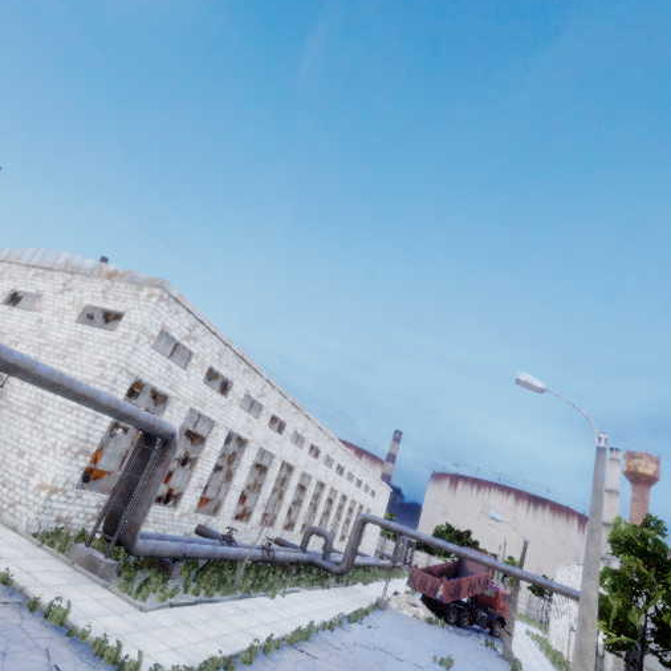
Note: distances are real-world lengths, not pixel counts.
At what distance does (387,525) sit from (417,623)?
20.0 ft

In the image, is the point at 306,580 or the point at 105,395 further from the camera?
the point at 306,580

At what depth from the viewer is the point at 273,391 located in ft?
102

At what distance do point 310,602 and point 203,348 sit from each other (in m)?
14.8

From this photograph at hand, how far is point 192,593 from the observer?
1631 cm

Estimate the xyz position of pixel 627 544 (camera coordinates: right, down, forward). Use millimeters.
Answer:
(15771, 11355, 24122)

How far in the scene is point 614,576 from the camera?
77.6 ft

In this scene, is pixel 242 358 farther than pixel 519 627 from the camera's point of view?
No

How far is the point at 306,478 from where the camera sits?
41.4m

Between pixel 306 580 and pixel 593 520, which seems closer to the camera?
pixel 593 520

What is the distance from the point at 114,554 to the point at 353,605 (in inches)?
641

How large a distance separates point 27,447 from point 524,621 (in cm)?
7166

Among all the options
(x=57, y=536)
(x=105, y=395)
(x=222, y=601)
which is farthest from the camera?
(x=222, y=601)

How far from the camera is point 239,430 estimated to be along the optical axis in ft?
91.6

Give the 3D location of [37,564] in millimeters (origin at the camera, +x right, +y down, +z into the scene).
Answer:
(-9451, 7246, 13224)

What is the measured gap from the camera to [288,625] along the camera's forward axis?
17.4m

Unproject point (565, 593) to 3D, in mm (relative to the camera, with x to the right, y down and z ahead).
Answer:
(13857, 15684, 26905)

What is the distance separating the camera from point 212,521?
88.4 ft

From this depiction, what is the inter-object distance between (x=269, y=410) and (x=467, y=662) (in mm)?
18484

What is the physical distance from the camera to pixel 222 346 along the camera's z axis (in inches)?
972

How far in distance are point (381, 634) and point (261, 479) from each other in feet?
46.9

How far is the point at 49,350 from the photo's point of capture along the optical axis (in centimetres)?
2003

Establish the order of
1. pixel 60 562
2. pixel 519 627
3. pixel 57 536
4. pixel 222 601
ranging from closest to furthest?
pixel 60 562 < pixel 57 536 < pixel 222 601 < pixel 519 627
